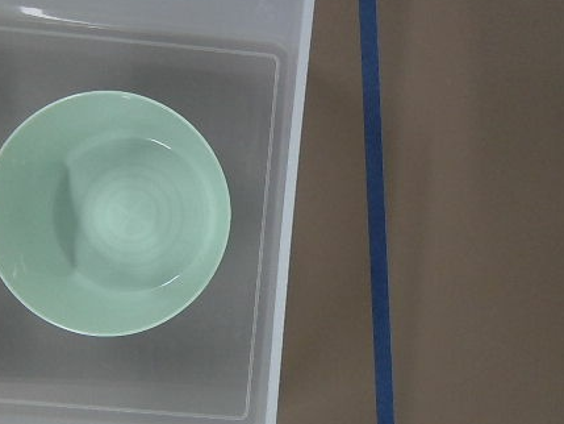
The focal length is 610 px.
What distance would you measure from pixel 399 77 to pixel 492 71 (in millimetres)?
55

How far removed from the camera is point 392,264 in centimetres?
34.8

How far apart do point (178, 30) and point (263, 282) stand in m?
0.15

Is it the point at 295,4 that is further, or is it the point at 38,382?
the point at 38,382

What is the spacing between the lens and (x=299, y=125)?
0.852 ft

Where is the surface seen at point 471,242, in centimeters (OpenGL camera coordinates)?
(10.9, -1.8, -34.7)

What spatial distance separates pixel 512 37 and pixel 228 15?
164 mm

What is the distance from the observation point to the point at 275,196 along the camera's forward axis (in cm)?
35.0

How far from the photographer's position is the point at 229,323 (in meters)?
0.35

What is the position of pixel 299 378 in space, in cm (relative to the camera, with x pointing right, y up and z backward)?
(1.0, -9.5, -34.7)

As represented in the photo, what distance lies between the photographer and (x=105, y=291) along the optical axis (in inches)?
13.57

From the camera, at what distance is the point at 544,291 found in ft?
1.13

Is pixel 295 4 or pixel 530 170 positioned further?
pixel 530 170

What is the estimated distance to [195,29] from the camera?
0.34 m

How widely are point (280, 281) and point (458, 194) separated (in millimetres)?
140

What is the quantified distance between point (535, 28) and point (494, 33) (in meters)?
0.02

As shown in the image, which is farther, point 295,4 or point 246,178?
point 246,178

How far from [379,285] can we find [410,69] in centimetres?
12.6

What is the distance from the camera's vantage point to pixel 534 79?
349 millimetres

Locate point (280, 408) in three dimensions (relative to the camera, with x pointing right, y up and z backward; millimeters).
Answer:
(-1, -112, -347)

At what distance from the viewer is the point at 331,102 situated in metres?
0.35
